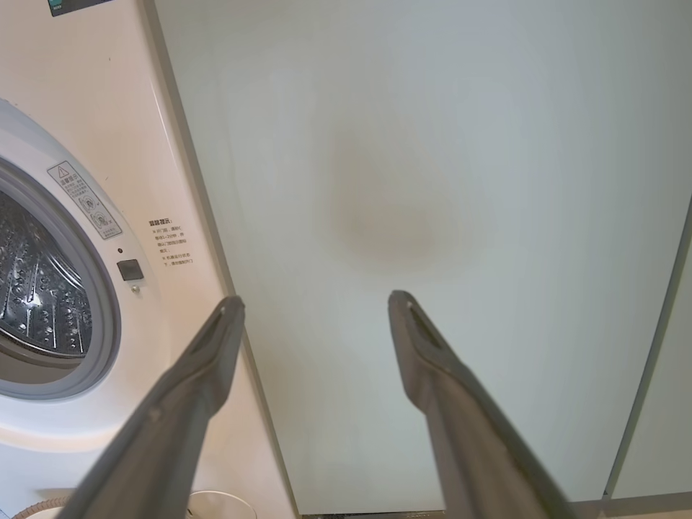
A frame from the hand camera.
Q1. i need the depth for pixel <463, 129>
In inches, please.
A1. Approximately 11.0 in.

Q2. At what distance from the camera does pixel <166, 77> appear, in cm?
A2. The camera is 25.6 cm from pixel <166, 77>.

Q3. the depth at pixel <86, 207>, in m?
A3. Somewhere near 0.311 m.

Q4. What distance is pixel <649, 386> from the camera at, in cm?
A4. Maybe 39.7 cm.

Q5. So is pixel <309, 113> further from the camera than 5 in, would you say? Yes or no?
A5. Yes

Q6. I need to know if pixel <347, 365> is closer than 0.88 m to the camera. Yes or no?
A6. Yes

